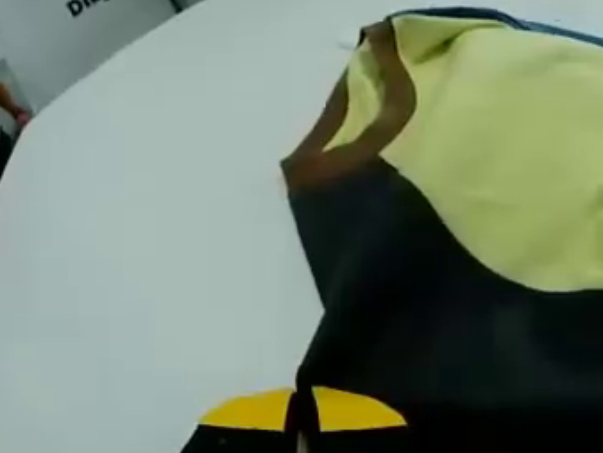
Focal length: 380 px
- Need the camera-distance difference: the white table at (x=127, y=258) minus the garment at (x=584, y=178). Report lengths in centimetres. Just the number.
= 10.4
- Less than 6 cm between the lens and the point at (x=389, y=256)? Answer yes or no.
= no
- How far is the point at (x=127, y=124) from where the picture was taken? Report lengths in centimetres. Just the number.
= 35.8
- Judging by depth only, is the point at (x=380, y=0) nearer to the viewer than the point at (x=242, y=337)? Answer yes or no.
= no
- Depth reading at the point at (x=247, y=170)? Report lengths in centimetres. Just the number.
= 22.5
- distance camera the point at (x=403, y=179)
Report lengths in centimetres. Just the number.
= 14.6
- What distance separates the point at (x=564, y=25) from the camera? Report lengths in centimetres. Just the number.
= 22.0
